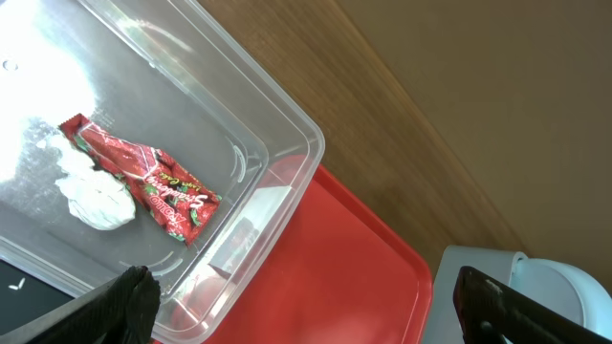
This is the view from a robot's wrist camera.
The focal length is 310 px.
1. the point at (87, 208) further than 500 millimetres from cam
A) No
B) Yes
A
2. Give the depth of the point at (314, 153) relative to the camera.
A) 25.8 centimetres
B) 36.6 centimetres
A
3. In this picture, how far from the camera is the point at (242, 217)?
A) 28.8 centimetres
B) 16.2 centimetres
A
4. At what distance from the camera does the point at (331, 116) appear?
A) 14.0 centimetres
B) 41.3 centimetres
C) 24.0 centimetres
B
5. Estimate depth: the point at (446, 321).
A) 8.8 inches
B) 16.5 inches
B
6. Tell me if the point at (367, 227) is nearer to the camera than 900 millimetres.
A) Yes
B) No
A
